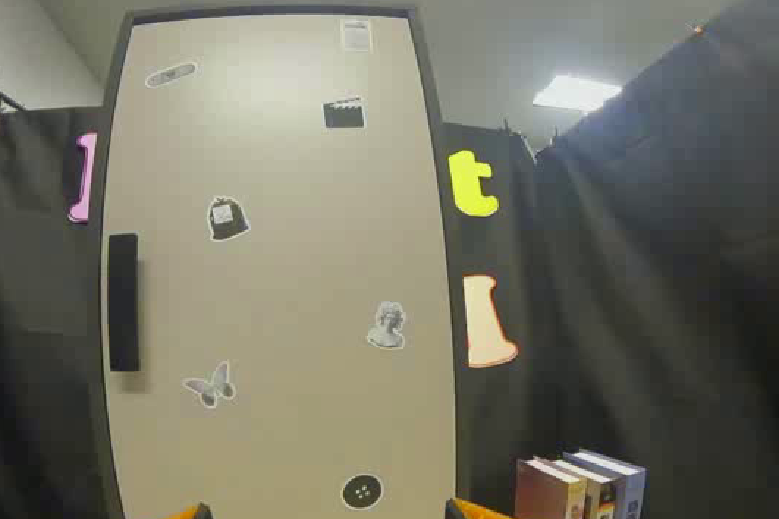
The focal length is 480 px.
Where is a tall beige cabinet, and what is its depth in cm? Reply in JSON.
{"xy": [278, 318], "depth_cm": 40.6}
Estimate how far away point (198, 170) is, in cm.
41.3
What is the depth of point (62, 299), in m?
1.07
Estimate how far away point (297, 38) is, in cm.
44.3
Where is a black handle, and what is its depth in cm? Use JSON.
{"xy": [123, 301], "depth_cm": 38.4}
